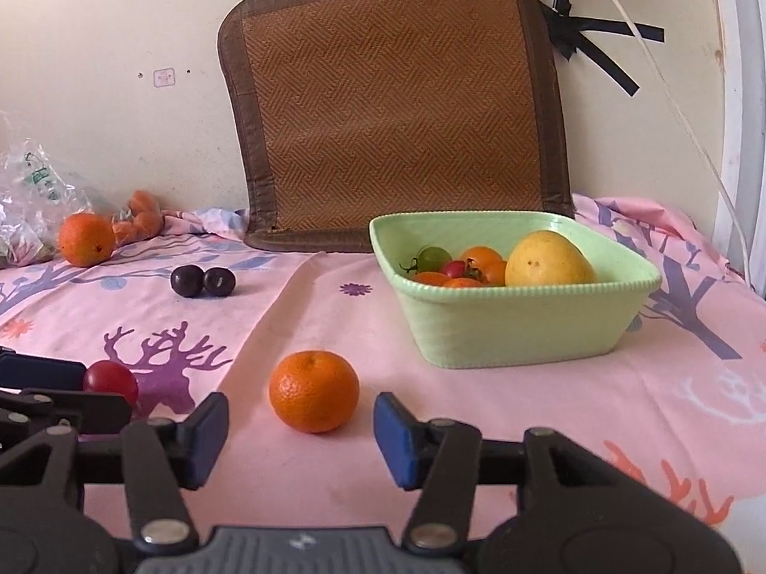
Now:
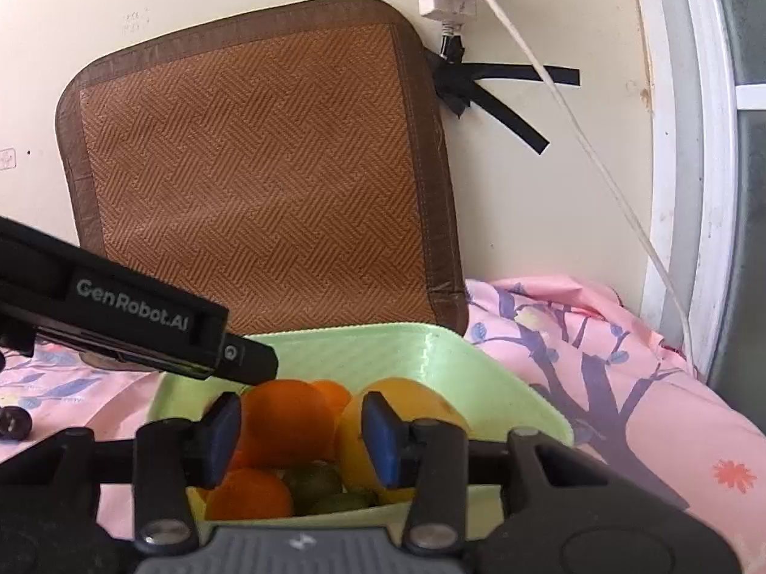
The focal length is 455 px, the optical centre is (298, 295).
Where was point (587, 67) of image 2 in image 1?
[670, 28]
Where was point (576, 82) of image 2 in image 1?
[660, 39]
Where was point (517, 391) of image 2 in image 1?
[623, 255]
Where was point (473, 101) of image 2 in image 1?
[579, 48]
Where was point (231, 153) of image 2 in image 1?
[384, 77]
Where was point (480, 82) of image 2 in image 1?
[584, 33]
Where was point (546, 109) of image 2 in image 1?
[637, 59]
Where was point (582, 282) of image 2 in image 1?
[664, 205]
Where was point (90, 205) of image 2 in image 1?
[253, 116]
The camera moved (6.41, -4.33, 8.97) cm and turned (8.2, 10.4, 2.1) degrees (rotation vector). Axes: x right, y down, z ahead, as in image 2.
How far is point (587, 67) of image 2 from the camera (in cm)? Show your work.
Same point in image 1: (670, 28)
Lens distortion: too large to triangulate
Depth by eye: about 36.4 cm
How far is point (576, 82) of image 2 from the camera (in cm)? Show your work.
Same point in image 1: (660, 39)
Lens distortion: too large to triangulate
Depth by eye: about 37.1 cm
